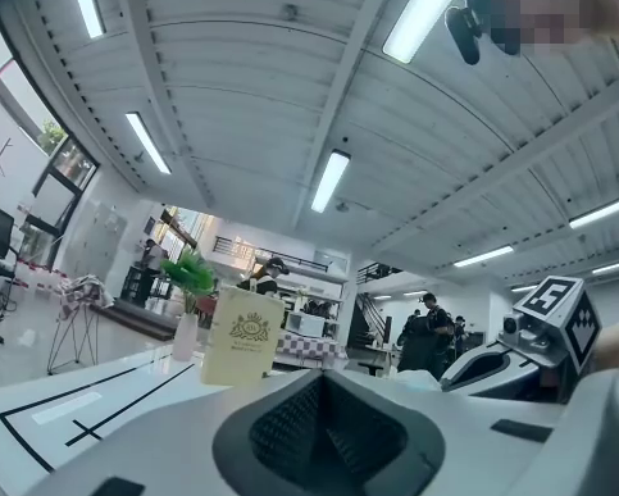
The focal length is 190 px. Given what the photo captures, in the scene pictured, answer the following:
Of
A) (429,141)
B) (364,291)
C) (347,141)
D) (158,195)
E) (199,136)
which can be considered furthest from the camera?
(364,291)

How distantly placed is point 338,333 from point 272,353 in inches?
141.91

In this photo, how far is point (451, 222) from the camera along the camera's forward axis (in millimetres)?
2782

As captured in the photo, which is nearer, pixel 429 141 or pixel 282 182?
pixel 429 141

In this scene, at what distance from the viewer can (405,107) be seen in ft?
4.94

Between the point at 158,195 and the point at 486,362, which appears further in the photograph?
the point at 158,195

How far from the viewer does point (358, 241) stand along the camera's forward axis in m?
4.38

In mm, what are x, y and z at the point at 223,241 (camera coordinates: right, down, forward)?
(-2402, -204, 5236)

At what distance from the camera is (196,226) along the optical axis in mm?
5064

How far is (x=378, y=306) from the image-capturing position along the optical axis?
5608 mm

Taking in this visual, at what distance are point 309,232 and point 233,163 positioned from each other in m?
2.10

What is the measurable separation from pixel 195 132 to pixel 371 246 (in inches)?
156.34

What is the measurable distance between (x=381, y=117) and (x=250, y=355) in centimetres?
220.4

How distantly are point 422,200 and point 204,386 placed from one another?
3142 mm

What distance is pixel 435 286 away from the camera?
5.08 metres

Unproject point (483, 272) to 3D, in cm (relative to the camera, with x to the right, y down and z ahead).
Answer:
(458.0, 54.5, 394.4)

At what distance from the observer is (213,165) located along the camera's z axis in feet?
9.75

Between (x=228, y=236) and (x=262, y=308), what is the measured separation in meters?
5.34

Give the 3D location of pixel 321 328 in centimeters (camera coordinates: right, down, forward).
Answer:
(13.0, 96.4, 217.5)

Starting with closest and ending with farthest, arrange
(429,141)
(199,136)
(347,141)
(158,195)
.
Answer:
(429,141) → (347,141) → (199,136) → (158,195)

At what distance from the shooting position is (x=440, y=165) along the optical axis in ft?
6.44

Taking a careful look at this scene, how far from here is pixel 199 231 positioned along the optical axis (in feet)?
16.74

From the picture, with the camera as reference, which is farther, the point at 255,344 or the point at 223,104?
the point at 223,104
